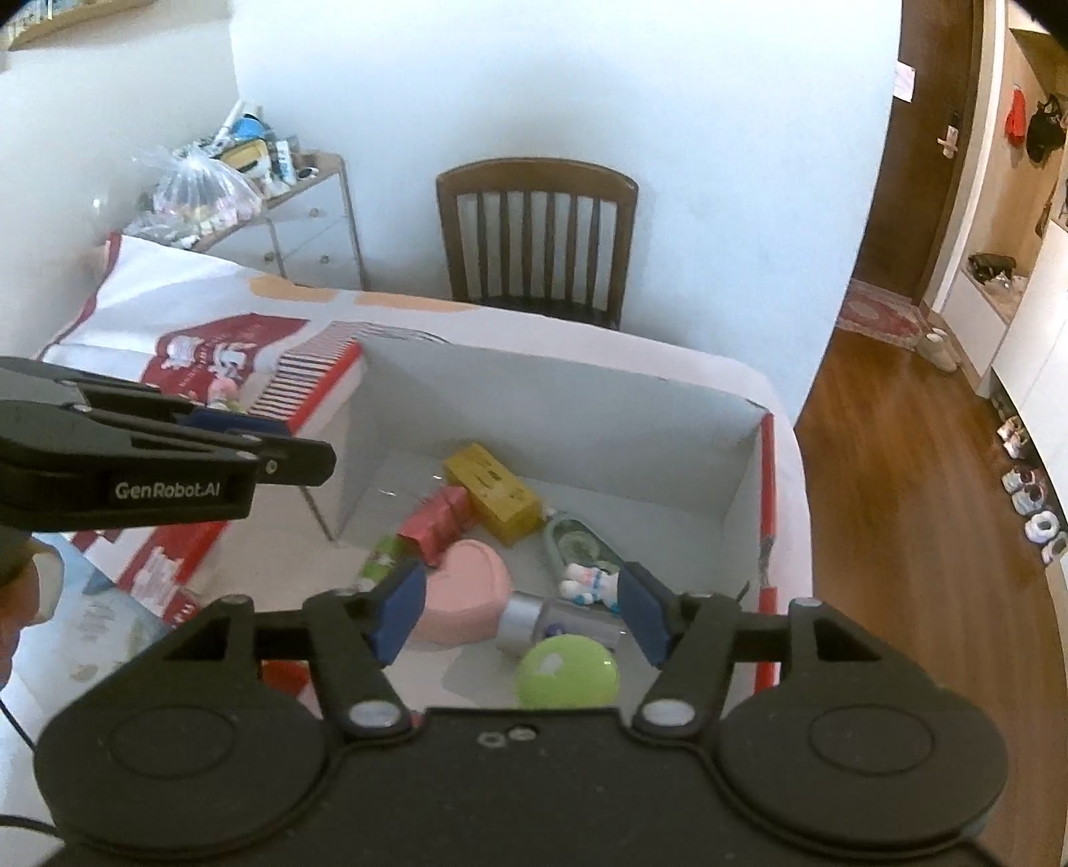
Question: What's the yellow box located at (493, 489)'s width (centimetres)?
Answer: 4.1 centimetres

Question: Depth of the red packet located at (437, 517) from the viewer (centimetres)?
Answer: 32.3 centimetres

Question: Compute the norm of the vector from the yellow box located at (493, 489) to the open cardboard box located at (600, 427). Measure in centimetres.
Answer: 8.3 centimetres

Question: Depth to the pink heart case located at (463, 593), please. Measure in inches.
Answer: 11.5 inches

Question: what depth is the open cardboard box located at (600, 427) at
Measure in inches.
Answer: 12.9 inches

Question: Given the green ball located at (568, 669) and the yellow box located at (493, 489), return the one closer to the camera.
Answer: The green ball

